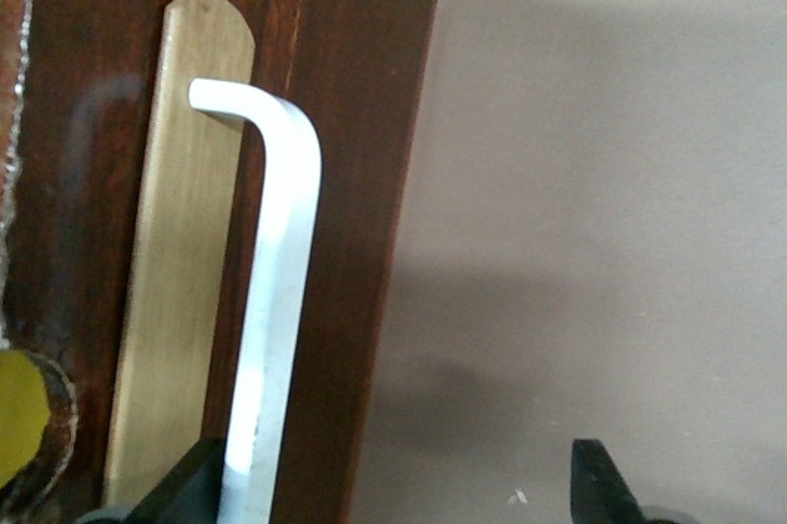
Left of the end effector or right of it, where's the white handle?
Left.
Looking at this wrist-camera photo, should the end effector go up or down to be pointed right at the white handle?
Up.
